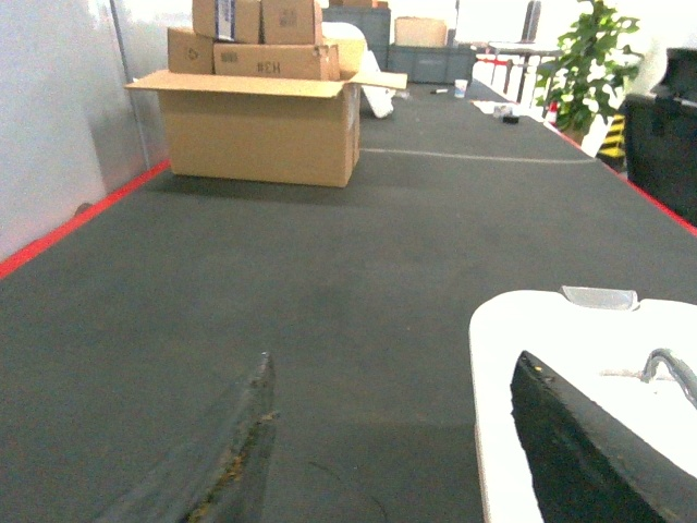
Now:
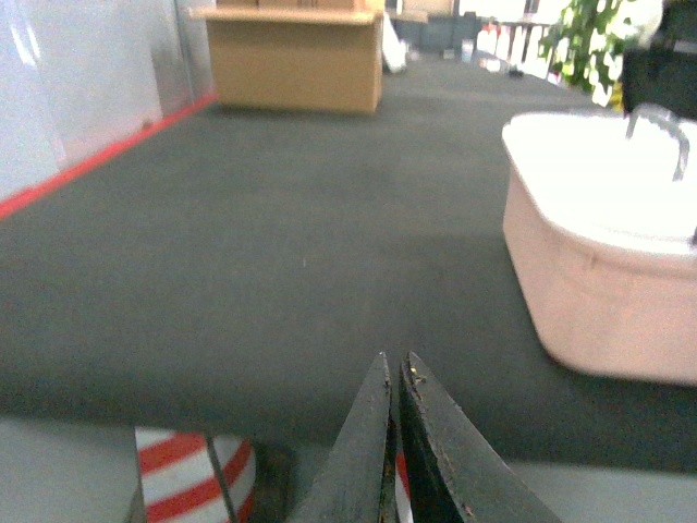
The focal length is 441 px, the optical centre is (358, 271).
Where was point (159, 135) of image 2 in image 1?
[87, 228]
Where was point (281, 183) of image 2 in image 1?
[210, 317]
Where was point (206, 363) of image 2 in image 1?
out of view
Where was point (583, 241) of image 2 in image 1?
out of view
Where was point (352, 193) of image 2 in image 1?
[294, 335]
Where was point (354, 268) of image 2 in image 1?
[266, 506]
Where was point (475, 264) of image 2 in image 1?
[434, 494]
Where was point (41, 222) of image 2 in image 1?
out of view
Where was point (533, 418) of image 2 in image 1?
out of view
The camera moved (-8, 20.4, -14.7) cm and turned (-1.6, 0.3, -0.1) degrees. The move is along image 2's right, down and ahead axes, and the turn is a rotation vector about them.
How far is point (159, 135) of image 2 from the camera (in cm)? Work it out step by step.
Same point in image 1: (87, 228)
Lens distortion: small
Corrected for the turn = (87, 228) rotated by (1.6, -0.3, 0.1) degrees = (83, 215)
Disparity in y = 215 − 135 = 80 px
Pixels from centre = 215 − 271 = -56 px
Depth = (focal length × move down − pixels from centre × move ahead) / disparity = (441 × 20.4 − (-56) × (-14.7)) / 80 = (8996.4 − 823.2) / 80 = 8173.2 / 80 = 102.2 cm
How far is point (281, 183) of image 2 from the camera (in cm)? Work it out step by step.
Same point in image 1: (210, 317)
Lens distortion: small
Corrected for the turn = (210, 317) rotated by (1.6, -0.3, 0.1) degrees = (208, 304)
Disparity in y = 304 − 183 = 121 px
Pixels from centre = 304 − 271 = 33 px
Depth = (focal length × move down − pixels from centre × move ahead) / disparity = (441 × 20.4 − 33 × (-14.7)) / 121 = (8996.4 − (-485.1)) / 121 = 9481.5 / 121 = 78.4 cm
